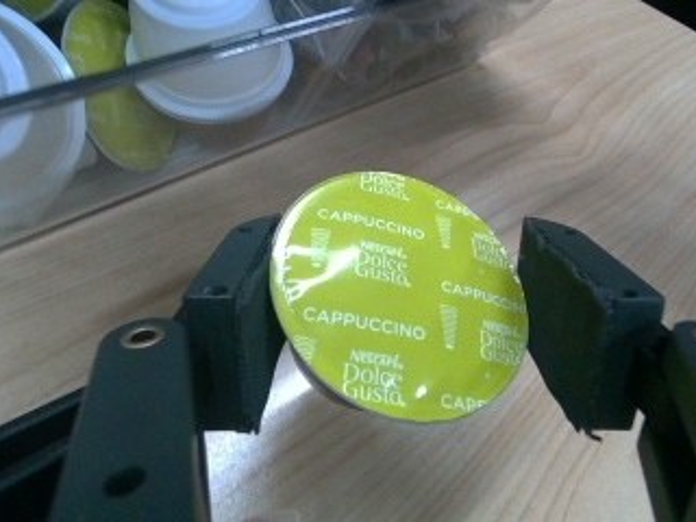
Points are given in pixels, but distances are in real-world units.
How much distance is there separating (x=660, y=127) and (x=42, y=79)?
10.87 inches

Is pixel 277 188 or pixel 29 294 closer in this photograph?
pixel 29 294

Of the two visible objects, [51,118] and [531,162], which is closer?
[51,118]

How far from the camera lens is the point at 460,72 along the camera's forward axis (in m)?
0.251

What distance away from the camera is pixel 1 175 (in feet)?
0.384

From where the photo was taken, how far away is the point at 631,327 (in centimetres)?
7.3

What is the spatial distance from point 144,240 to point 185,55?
0.083 metres

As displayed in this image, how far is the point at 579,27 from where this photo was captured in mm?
299

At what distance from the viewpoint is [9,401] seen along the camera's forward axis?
13.4 centimetres

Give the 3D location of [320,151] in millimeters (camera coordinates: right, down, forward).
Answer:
(-11, -47, 204)

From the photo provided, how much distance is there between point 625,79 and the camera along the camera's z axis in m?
0.269

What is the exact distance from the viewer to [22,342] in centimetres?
14.4

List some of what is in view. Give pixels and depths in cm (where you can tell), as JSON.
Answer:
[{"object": "green coffee capsule", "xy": [399, 294]}, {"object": "desk", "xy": [607, 140], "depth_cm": 23.3}]

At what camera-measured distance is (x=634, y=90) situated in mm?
264

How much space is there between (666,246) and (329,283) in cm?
18.2

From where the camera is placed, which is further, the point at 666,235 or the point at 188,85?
the point at 666,235

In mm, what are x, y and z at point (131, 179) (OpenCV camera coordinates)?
(-74, -28, 166)
